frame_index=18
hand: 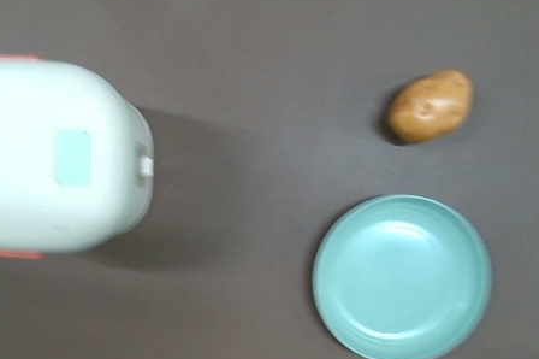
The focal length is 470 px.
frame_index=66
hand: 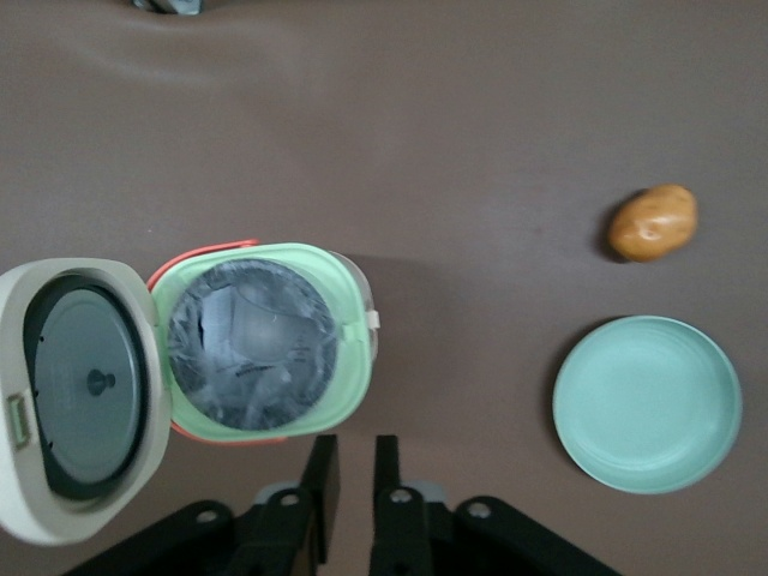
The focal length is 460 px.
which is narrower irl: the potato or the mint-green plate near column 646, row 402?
potato
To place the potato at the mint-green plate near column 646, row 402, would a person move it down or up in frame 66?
down
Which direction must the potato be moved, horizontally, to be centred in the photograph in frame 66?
left
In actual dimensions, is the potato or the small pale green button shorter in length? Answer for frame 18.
small pale green button
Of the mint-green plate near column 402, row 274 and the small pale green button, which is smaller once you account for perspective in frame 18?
small pale green button
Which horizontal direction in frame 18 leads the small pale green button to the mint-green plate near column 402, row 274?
right
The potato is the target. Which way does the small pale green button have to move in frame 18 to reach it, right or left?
right
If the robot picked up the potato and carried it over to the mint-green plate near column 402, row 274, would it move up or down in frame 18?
down
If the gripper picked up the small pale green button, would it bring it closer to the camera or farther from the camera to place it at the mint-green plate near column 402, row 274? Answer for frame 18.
farther
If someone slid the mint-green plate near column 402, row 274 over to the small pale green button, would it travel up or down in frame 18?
up
